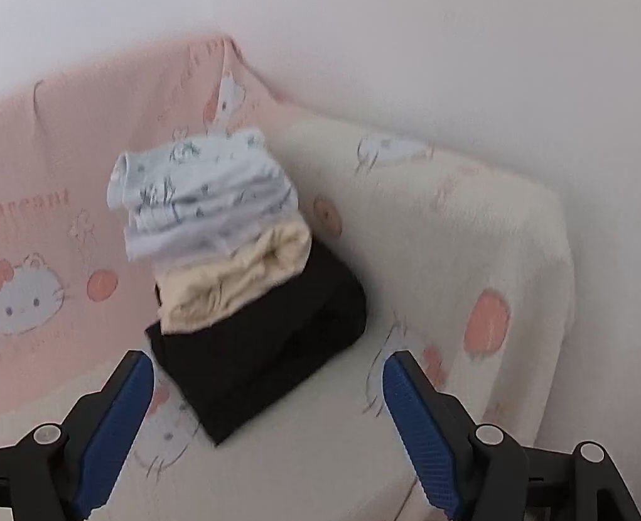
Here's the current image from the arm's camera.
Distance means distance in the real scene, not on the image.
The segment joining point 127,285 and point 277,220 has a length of 39 cm.
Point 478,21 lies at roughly 34 cm from the camera.
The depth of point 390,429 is 40 cm.
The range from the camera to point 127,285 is 64 cm.
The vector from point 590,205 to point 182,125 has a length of 67 cm.
